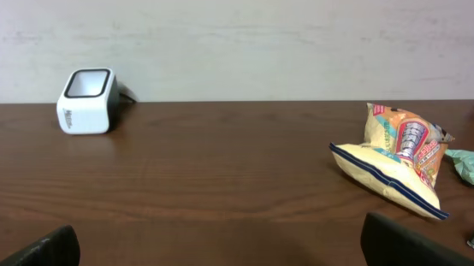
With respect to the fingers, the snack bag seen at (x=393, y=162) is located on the right.
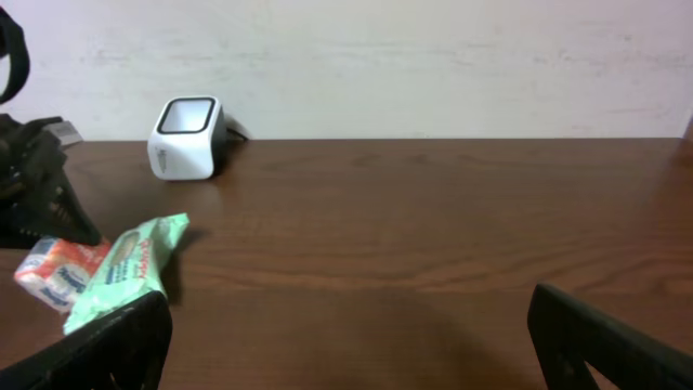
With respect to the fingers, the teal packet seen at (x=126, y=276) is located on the left.
